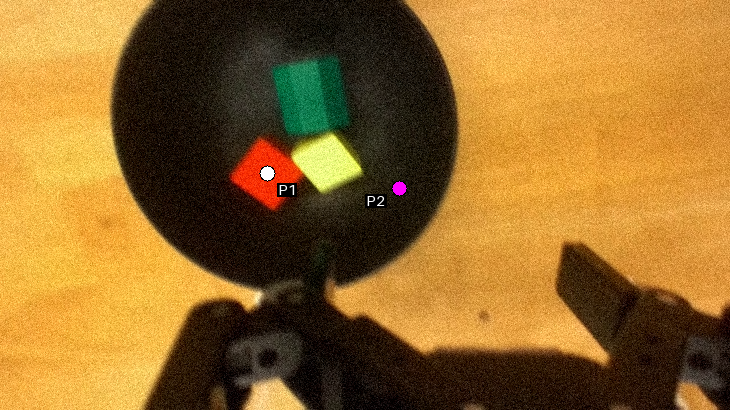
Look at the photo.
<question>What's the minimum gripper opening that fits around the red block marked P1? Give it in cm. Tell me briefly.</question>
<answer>About 3.4 cm across.</answer>
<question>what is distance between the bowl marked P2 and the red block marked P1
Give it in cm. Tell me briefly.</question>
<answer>About 8.1 cm, straight-line.</answer>
